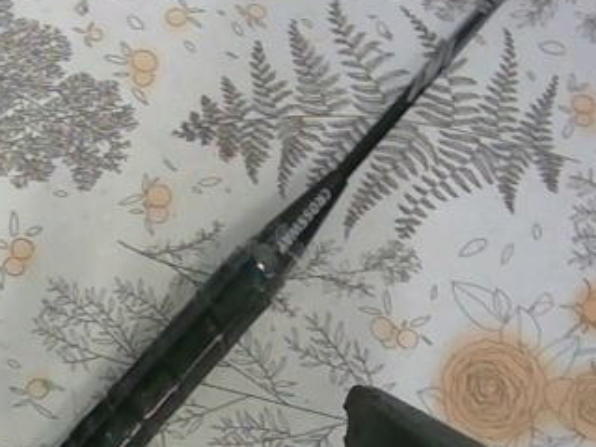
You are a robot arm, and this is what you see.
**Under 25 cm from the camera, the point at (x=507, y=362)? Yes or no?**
No.

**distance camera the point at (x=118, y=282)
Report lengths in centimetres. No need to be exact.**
32 cm.

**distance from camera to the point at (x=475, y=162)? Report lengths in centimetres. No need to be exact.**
36 cm.

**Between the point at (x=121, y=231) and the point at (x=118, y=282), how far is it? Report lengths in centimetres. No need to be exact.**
2 cm.

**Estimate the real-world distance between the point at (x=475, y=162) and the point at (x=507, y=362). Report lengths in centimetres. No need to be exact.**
8 cm.

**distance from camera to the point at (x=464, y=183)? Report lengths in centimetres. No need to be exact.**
35 cm.

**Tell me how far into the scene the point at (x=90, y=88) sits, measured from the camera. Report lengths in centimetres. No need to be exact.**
34 cm.

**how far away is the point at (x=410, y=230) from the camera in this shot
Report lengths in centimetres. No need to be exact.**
35 cm.

